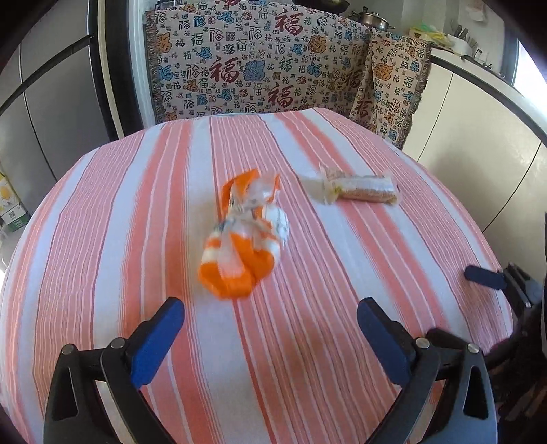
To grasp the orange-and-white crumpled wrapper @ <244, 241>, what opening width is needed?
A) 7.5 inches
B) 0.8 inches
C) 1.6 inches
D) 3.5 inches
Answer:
C) 1.6 inches
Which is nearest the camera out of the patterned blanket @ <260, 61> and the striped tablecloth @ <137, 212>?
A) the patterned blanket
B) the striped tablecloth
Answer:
B) the striped tablecloth
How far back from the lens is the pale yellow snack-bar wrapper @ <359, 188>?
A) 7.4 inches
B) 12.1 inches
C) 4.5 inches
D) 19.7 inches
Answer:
A) 7.4 inches
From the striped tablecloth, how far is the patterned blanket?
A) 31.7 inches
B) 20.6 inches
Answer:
A) 31.7 inches
